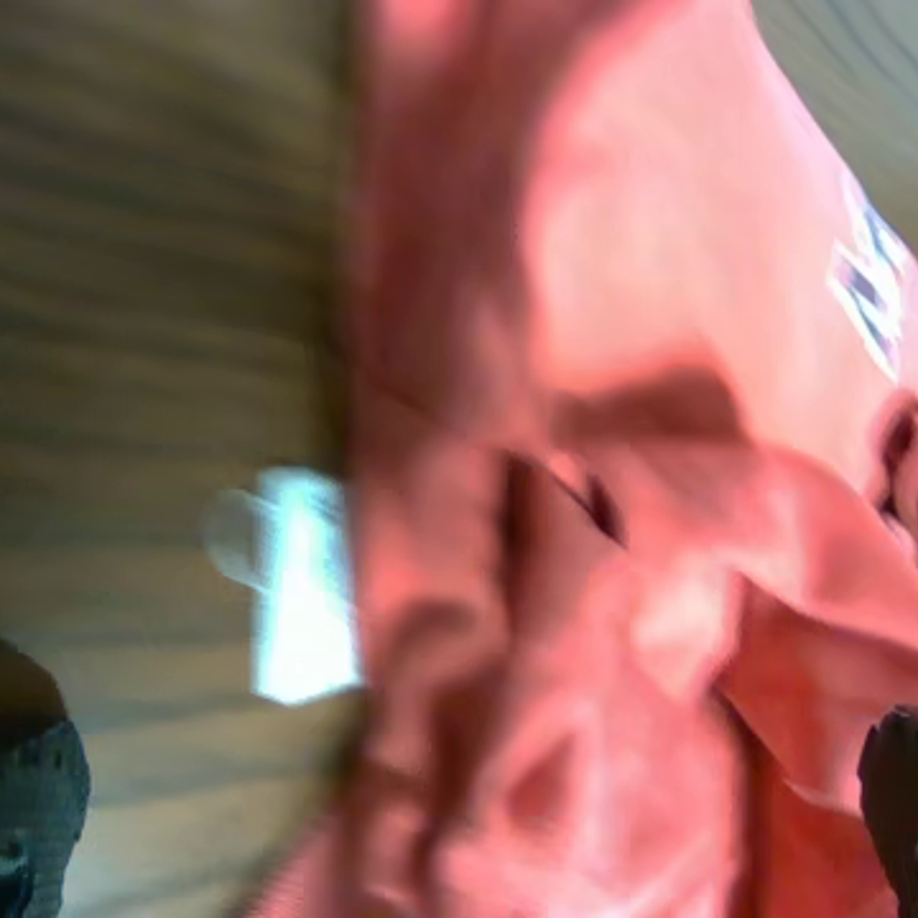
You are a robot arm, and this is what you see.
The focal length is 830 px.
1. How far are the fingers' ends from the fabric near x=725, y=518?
71 mm
